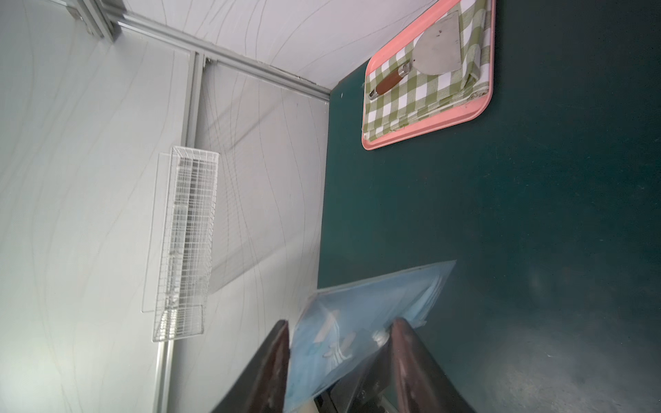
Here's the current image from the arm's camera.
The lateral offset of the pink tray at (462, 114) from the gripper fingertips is 19.5 cm right.
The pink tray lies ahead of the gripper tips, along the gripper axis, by 32.8 cm.
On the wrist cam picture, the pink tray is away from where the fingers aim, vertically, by 3.9 cm up.
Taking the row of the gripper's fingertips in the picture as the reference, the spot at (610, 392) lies below it.
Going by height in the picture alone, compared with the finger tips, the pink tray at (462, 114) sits higher.
